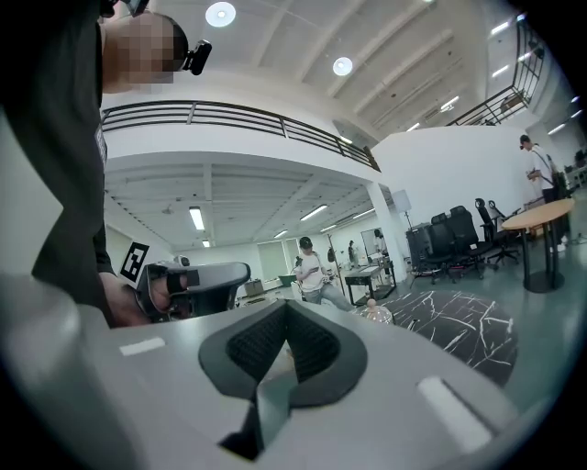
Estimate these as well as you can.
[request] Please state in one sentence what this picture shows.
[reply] The picture shows a wide-angle view over a dark gripper inside a large white indoor workspace, with several people, office chairs and tables in view.
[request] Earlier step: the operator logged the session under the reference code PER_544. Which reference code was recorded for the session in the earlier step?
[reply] The code was PER_544.
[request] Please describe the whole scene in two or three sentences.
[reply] The view is from a gripper-mounted camera in a spacious white room with a railed upper level and bright ceiling lights. A person in dark clothing stands close by on the left, while other people are visible farther back and on the right. Black office chairs and a round wooden-topped table stand on the right, near a round dark surface with white vein-like lines.
[request] Estimate the distance from the camera to the surface at (370, 271). Answer in feet. Round it. Write numbers in words.
[reply] seven feet
[request] Straight-line distance, the point at (374, 312) to the surface at (311, 231)? Answer in feet. Round it. Write numbers in words.
[reply] twenty-two feet
[request] How far away from the viewer does the point at (374, 312) sit? Answer in feet. Round it. Write numbers in words.
[reply] one foot
[request] Tell me: the surface at (339, 256) or the surface at (386, 150), which is nearer the camera?
[reply] the surface at (386, 150)
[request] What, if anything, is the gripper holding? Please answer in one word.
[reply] Nothing
